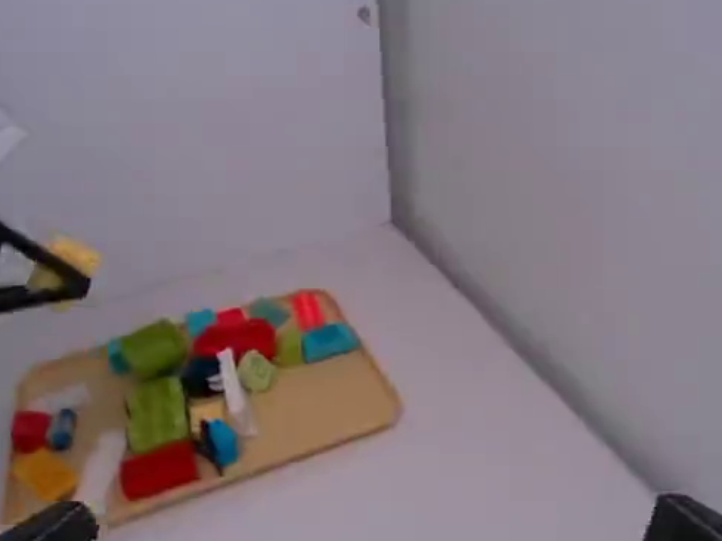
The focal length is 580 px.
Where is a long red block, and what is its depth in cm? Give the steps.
Pixel: (158, 470)
Endpoints: (120, 483), (194, 459)
Size in pixels = sqrt((194 - 120)^2 + (483 - 459)^2) = 78 px
Real size: about 6.7 cm
Depth = focal length * real size / size in pixels = 580 * 6.7 / 78 = 49.8 cm
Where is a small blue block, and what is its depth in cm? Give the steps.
Pixel: (332, 340)
Endpoints: (303, 348), (353, 334)
Size in pixels = sqrt((353 - 303)^2 + (348 - 334)^2) = 52 px
Real size: about 5.9 cm
Depth = focal length * real size / size in pixels = 580 * 5.9 / 52 = 65.8 cm
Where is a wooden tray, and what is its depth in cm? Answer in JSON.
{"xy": [327, 404], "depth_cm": 60.4}
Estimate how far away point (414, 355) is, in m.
0.66
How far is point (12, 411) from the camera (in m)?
0.63
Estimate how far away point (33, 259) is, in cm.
35.1
